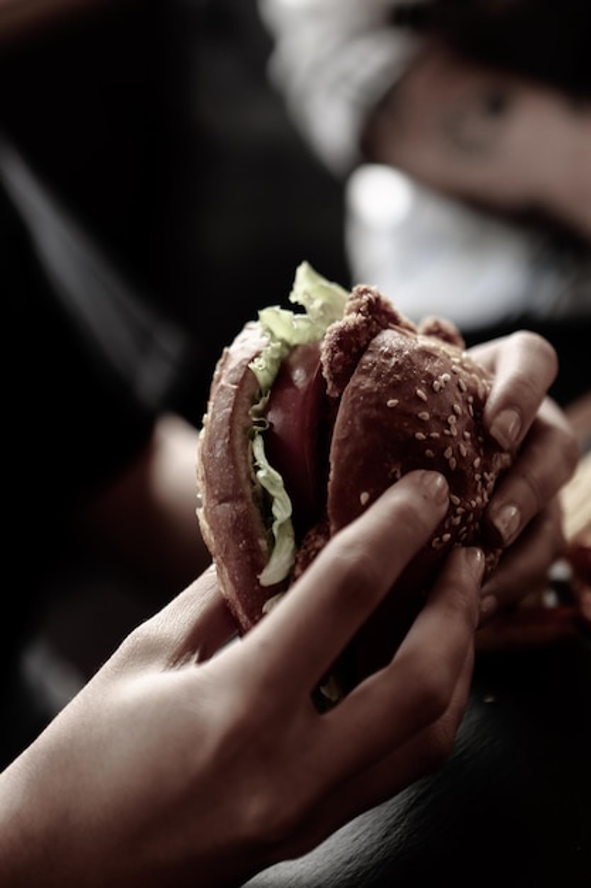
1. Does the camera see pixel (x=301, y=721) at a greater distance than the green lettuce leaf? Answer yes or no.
No.
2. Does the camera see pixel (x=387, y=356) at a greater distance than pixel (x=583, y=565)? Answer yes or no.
No.
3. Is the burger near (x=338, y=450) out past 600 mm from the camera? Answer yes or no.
No.
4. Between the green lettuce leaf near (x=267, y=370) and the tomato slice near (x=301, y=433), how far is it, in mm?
~23 mm.
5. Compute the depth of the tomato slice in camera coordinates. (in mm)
~418 mm.
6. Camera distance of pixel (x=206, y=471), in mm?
~423 mm.
